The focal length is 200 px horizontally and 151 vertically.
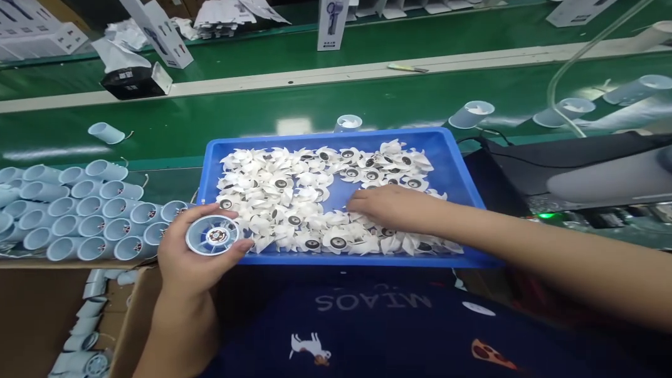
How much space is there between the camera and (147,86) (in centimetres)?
43.6

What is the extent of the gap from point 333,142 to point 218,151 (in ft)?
0.77

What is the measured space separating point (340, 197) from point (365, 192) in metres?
0.10

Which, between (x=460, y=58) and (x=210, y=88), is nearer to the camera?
(x=210, y=88)

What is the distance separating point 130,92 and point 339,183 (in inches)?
27.67

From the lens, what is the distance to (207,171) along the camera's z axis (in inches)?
12.47

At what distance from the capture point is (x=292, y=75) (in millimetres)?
565

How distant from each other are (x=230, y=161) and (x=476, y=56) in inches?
30.50

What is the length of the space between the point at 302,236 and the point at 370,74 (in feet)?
2.04

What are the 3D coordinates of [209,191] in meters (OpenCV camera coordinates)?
(-0.226, 0.006, 0.312)

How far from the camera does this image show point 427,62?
2.065 ft

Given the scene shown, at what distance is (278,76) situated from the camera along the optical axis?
564 millimetres

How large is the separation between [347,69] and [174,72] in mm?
669

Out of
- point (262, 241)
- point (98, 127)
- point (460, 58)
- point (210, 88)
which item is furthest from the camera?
point (460, 58)

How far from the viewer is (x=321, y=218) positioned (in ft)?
1.11

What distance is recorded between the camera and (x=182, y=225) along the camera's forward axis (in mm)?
162

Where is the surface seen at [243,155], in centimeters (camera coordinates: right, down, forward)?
(-17.7, -8.8, 35.1)

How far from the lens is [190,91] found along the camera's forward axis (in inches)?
19.95

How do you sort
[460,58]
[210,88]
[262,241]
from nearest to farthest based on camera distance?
[262,241], [210,88], [460,58]

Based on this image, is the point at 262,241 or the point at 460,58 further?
the point at 460,58

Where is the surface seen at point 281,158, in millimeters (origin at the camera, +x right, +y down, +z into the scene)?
(-104, -79, 368)

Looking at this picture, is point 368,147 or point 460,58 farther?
point 460,58

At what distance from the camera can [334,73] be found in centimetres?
58.8
